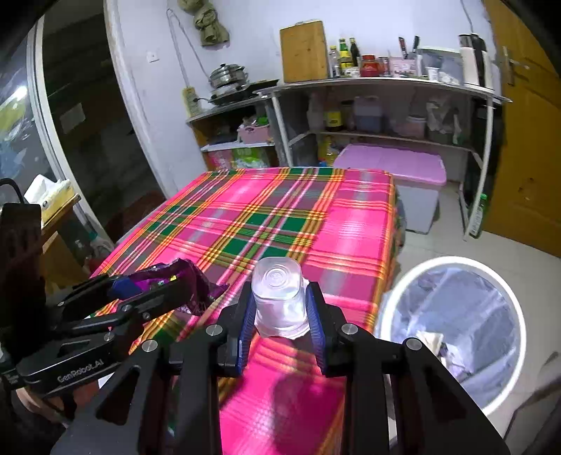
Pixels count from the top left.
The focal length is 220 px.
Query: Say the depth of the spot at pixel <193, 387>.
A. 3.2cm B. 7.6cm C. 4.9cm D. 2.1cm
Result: C
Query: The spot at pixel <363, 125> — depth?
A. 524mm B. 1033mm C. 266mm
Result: B
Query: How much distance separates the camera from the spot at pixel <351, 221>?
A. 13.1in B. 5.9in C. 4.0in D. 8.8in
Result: A
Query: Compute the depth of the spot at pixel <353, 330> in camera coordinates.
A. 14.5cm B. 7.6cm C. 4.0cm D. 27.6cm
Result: B
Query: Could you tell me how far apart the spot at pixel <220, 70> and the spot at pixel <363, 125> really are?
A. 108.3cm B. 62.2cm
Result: A
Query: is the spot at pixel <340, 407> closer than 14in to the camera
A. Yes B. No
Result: A
